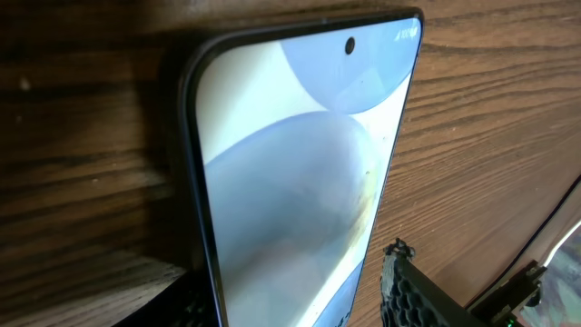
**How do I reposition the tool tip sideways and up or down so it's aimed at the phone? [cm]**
right 0.1 cm; up 5.8 cm

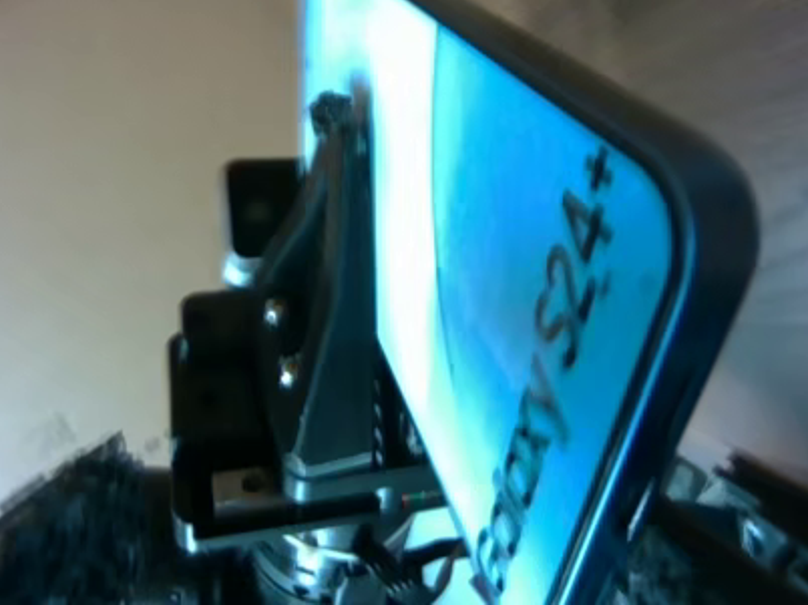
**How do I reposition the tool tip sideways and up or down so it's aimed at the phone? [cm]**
right 2.1 cm; up 4.5 cm

